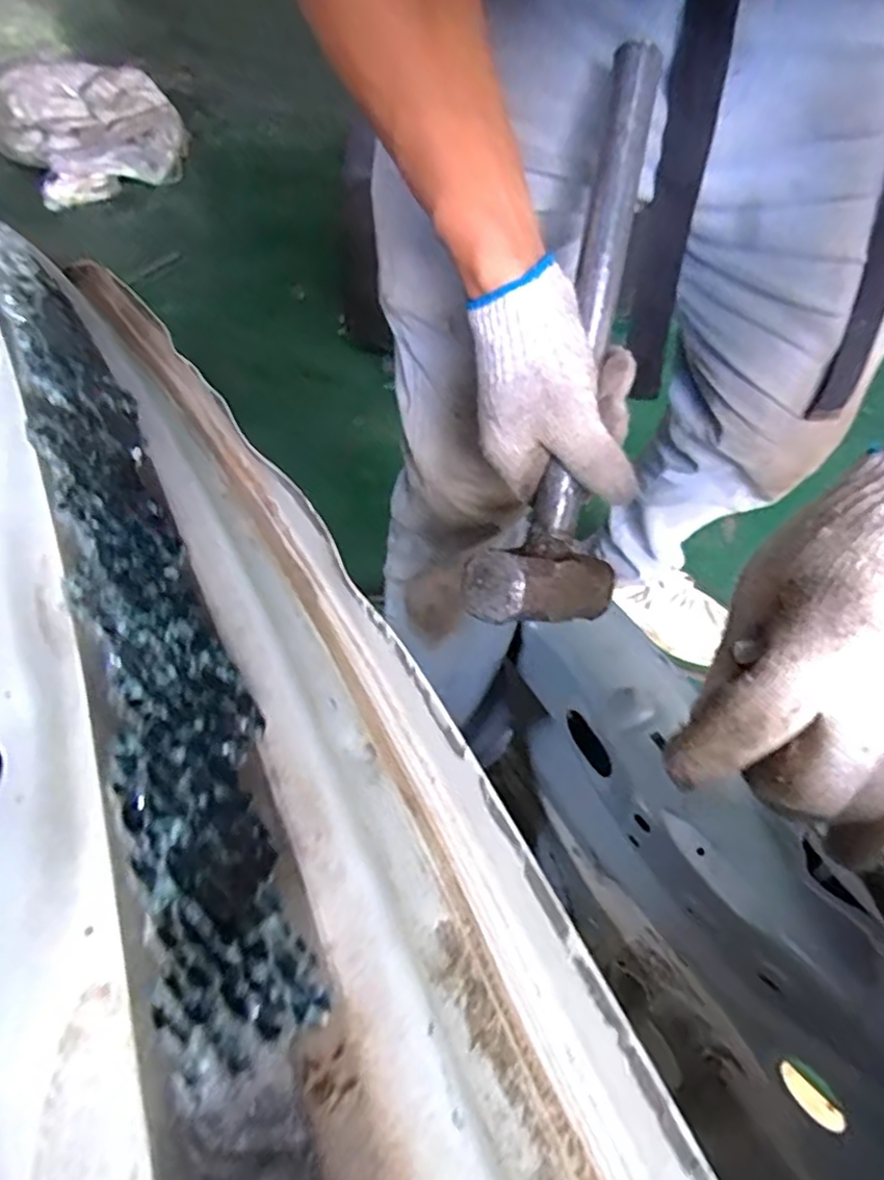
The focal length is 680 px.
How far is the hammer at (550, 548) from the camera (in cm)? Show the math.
Opposite edges: (657, 51), (491, 623)
Physical size parallel to the image plane ≈ 35.2 cm
Size in the image = √((657 - 491)² + (623 - 51)²) = 596 px
Distance from the camera = focal length × physical size / size in the image = 680 × 35.2 / 596 = 40.2 cm
